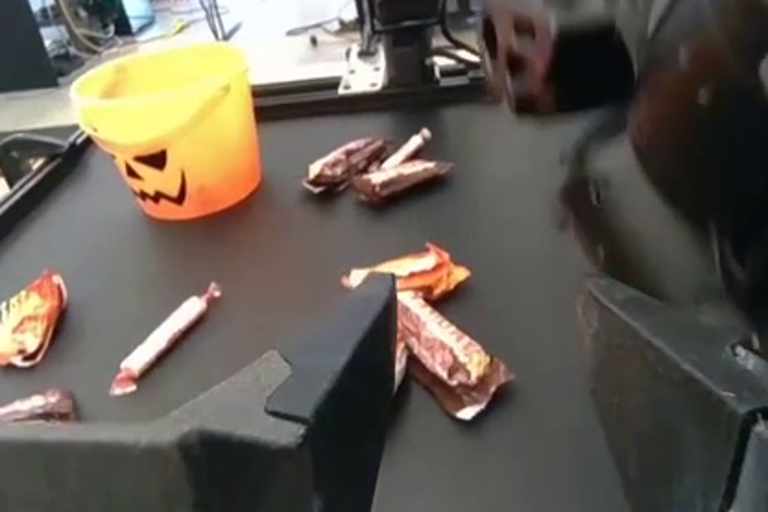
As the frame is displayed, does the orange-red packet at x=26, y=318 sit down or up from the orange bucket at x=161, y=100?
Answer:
down
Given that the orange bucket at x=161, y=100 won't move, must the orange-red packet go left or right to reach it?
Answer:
right
